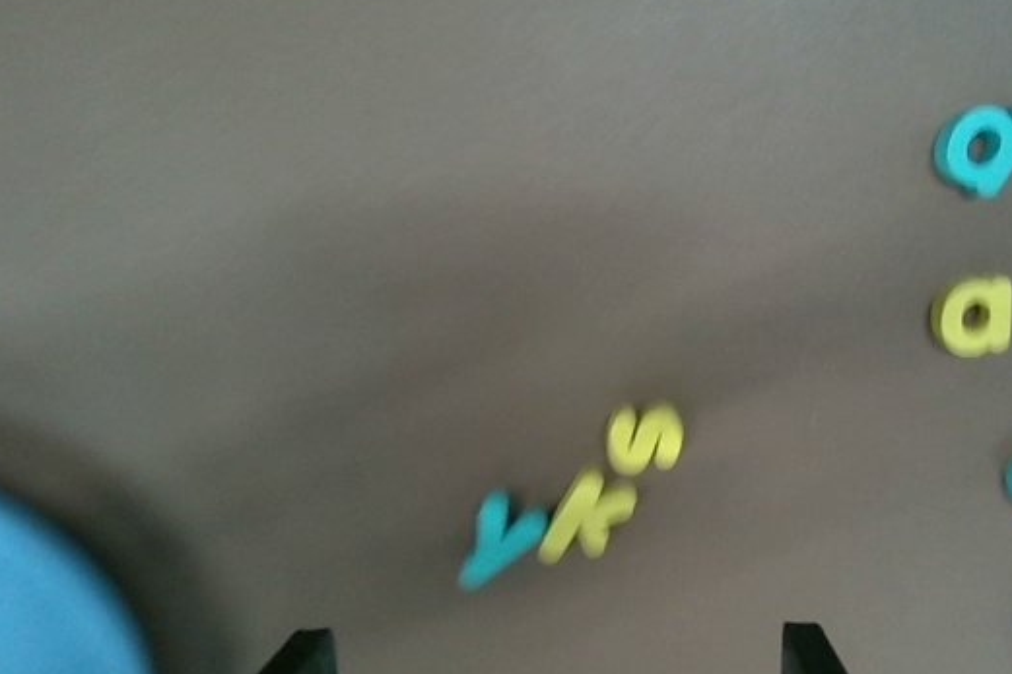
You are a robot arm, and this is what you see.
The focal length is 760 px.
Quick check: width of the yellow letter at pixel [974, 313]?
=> around 0.027 m
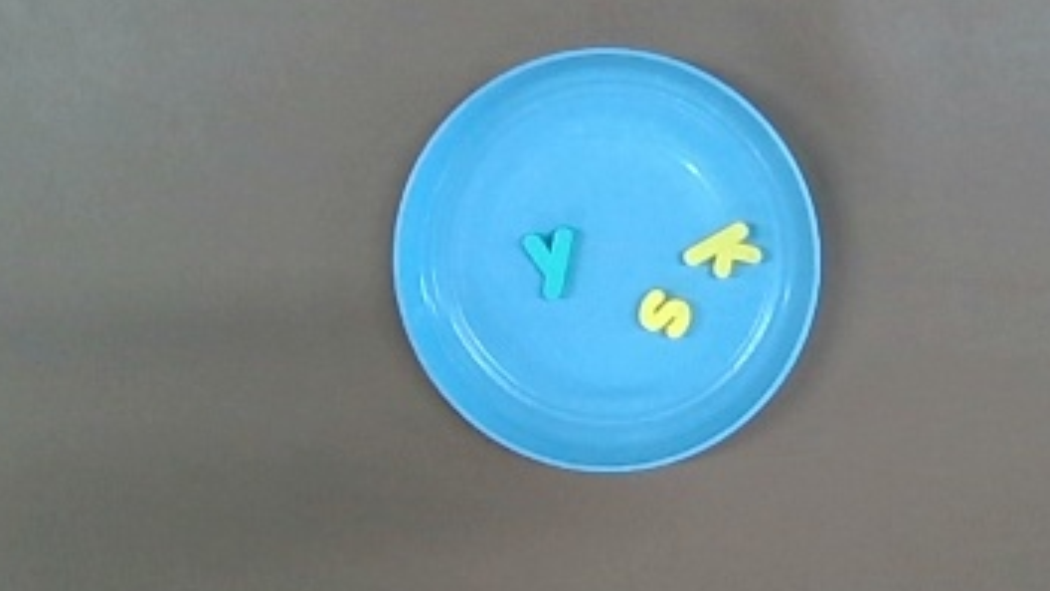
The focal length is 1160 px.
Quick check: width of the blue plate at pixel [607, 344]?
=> around 0.196 m
